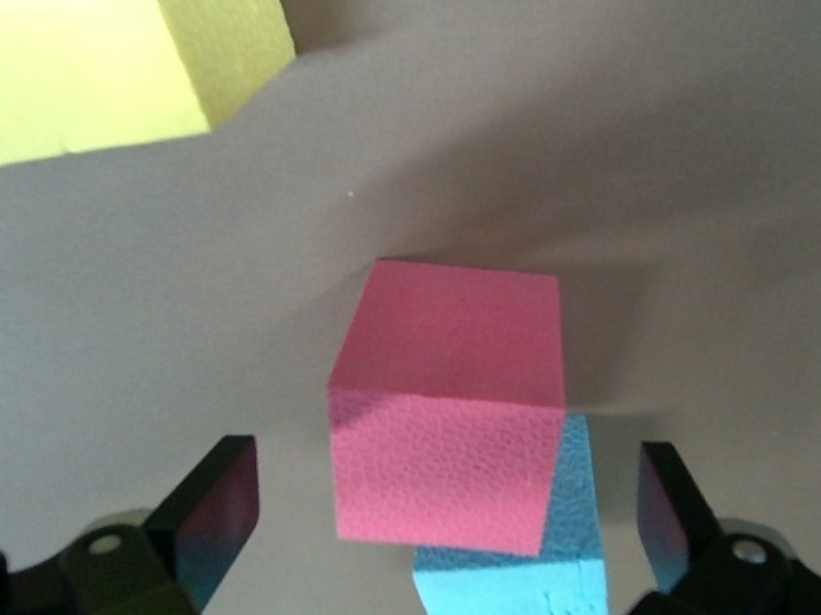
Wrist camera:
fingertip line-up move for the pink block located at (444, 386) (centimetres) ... 0.1 left, 2.3 up
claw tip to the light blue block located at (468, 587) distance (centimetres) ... 6.1
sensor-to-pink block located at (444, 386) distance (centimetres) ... 16.4
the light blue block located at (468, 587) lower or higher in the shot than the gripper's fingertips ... lower
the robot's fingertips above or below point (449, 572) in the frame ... above
